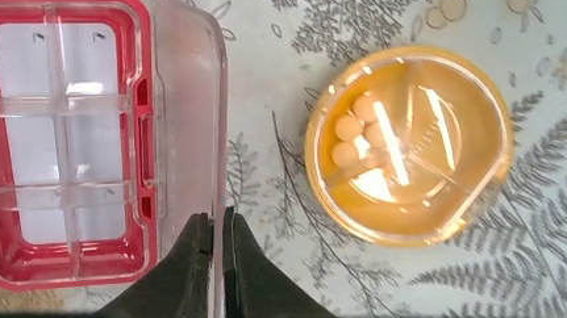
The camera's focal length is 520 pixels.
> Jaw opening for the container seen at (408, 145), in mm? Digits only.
73
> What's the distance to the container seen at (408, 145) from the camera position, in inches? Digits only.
7.7
